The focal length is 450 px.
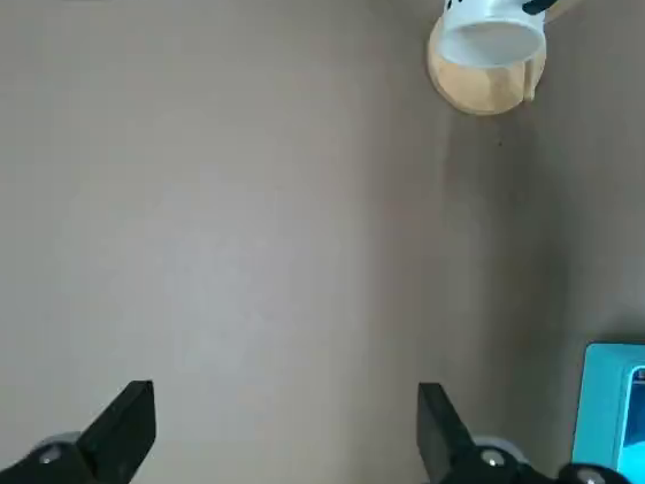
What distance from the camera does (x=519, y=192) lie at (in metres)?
0.607

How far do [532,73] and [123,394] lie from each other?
614 millimetres

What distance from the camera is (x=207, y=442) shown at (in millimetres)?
640

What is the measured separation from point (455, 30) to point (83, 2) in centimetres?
47.0

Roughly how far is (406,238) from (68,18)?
526 millimetres

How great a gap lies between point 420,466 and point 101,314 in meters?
0.508

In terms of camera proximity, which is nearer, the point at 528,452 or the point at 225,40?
the point at 225,40

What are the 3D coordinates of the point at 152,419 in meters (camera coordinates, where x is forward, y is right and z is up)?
(0.137, -0.053, -0.055)

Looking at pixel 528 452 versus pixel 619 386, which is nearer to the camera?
pixel 619 386

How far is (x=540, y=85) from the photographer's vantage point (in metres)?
0.591

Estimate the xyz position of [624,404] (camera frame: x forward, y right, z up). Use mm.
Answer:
(551, 371, -199)

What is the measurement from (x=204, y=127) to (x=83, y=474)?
546 millimetres

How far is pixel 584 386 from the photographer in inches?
24.88

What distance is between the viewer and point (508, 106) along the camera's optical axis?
1.908ft

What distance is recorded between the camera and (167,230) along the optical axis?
600 mm

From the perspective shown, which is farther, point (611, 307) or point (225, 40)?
point (611, 307)

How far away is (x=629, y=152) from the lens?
0.604 metres

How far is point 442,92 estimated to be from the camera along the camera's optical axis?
583mm

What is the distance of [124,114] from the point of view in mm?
580

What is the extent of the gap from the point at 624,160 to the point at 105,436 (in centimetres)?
69.7

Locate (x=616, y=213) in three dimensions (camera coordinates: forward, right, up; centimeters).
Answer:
(61.4, 40.2, 3.9)
